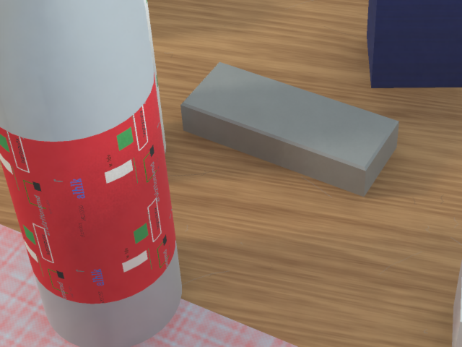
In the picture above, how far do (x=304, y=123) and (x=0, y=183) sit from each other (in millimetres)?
191

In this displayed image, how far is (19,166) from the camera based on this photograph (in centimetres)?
43.5

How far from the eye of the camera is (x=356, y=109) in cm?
61.1

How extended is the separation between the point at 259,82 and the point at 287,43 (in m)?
0.08

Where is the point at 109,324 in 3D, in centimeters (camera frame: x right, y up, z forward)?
(-6.2, -7.7, 50.7)

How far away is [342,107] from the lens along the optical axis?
0.61m

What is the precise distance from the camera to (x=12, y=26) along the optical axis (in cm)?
38.6

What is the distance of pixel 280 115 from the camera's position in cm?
61.1

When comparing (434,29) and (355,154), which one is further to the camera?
(434,29)

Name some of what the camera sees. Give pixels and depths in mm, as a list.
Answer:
- block (291, 127): 603 mm

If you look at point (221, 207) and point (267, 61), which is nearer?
point (221, 207)

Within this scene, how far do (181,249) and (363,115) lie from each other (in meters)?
0.14

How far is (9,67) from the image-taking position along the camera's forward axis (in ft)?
1.29

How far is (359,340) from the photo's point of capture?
52.0cm

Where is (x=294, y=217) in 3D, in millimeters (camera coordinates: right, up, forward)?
(37, -26, 584)

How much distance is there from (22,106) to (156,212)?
97 mm

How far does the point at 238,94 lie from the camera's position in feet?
2.06
